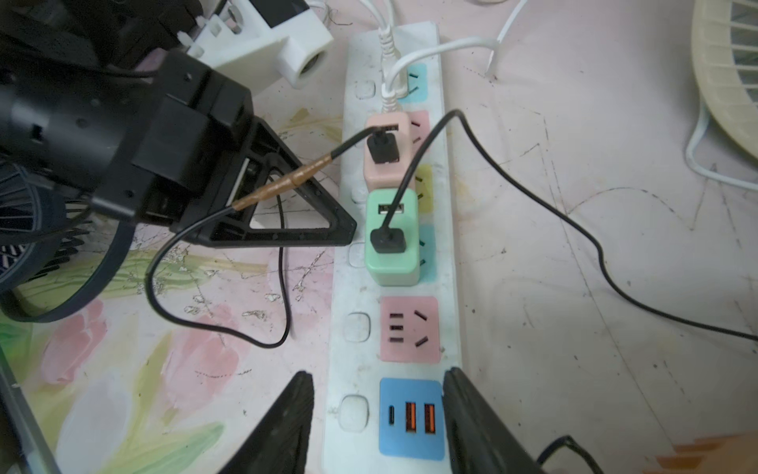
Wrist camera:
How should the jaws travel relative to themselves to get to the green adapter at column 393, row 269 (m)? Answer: right by 0.007 metres / up by 0.019 metres / forward by 0.041 metres
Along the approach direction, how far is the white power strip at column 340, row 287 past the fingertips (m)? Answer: roughly 0.075 metres
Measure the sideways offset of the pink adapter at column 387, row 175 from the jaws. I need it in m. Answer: right by 0.005 metres
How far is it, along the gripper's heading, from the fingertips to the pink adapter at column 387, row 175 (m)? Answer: roughly 0.069 metres
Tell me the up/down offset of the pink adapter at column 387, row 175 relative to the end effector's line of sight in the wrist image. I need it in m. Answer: up by 0.053 metres
